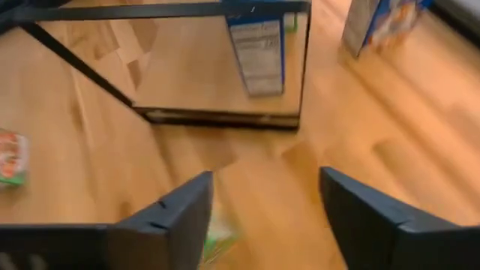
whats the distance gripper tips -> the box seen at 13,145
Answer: That's about 39.9 cm.
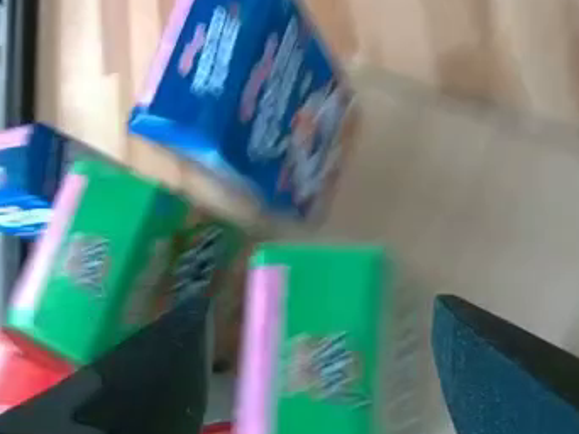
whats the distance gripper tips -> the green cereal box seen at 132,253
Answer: That's about 10.7 cm.
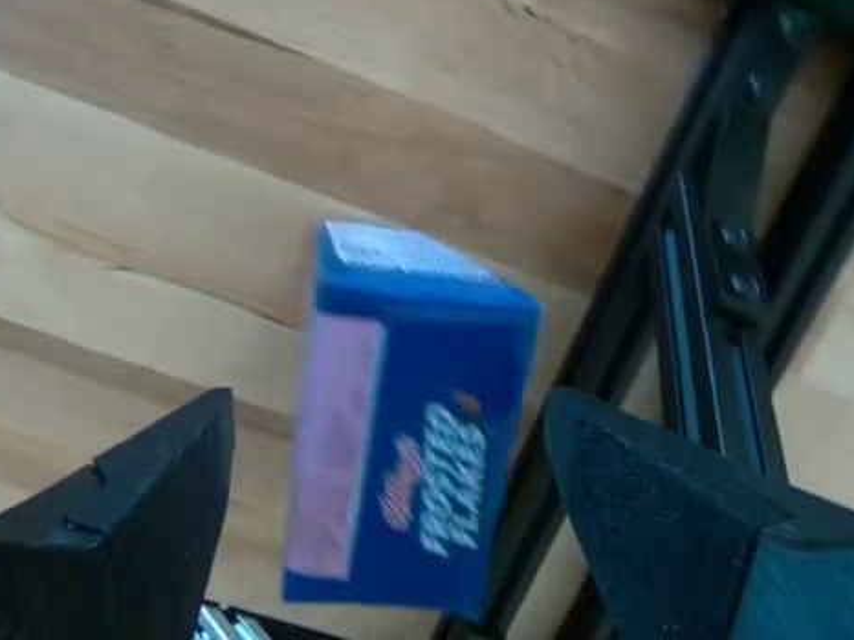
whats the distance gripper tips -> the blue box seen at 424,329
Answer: That's about 1.9 cm.
